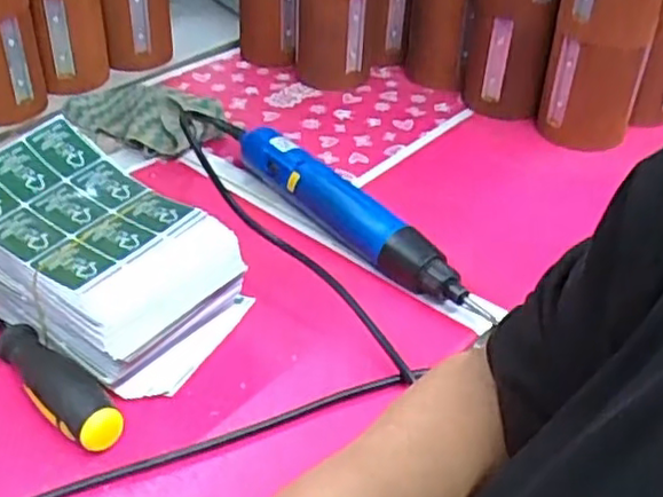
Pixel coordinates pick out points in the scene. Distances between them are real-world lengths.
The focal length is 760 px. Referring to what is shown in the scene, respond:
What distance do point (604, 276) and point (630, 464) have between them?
0.247ft

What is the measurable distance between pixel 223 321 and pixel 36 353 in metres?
0.124

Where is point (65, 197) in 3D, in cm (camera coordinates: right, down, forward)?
(-17.4, -3.3, 48.7)

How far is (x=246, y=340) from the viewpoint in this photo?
0.495 metres

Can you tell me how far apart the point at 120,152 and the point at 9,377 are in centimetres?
25.9

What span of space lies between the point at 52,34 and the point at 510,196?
0.444 meters

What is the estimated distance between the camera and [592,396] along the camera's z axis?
21.9 centimetres

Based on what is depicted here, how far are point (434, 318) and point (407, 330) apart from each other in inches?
0.89

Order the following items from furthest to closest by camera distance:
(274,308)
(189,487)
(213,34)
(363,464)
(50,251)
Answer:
(213,34) → (274,308) → (50,251) → (189,487) → (363,464)

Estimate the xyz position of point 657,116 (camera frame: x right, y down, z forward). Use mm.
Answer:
(309, -125, 735)

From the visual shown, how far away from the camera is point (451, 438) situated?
275 millimetres

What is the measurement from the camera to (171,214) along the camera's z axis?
480 millimetres

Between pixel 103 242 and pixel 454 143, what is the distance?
0.360m

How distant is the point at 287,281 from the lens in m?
0.532

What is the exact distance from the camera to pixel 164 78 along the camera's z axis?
2.539 feet

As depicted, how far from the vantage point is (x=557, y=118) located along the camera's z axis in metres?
0.698

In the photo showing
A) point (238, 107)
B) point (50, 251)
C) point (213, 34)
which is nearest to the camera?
point (50, 251)

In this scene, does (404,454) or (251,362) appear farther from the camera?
(251,362)

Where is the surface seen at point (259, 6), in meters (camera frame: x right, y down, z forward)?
(-0.075, -0.250, 0.778)

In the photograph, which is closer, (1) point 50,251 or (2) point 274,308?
(1) point 50,251

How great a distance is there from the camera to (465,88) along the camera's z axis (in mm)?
838

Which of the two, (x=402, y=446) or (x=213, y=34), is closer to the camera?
(x=402, y=446)

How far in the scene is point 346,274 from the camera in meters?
0.558
